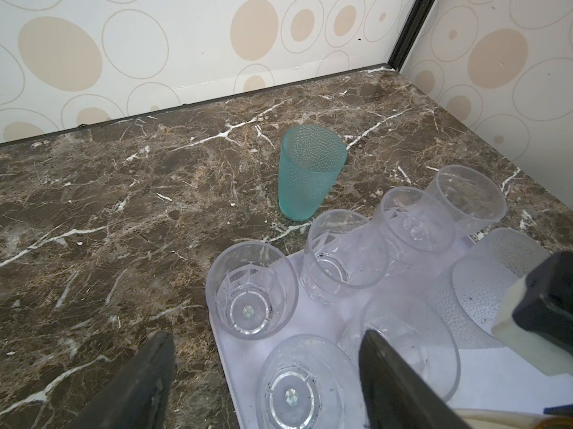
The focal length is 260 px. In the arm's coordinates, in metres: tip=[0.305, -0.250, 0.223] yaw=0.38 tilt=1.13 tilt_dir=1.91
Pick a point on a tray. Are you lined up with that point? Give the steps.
Tray: pixel (501, 384)
Going straight down, the gripper lands at: (243, 391)
Gap right in the picture ≈ 0.286 m
Gap up in the picture ≈ 0.005 m
Picture right, in the arm's axes = (cos(yaw), sin(yaw)) = (cos(0.38), sin(0.38)) = (0.929, 0.371)
Picture up, in the arm's axes = (-sin(yaw), cos(yaw)) = (-0.371, 0.929)
Move = gap right × picture right + gap up × picture up = 0.286 × (0.929, 0.371) + 0.005 × (-0.371, 0.929) = (0.264, 0.111) m
Target = tip + move = (0.305, -0.250) + (0.264, 0.111) = (0.569, -0.139) m
Distance to move = √(0.264² + 0.111²) = 0.286 m
Lined up (within 0.02 m)? 0.286 ≥ 0.02, so no
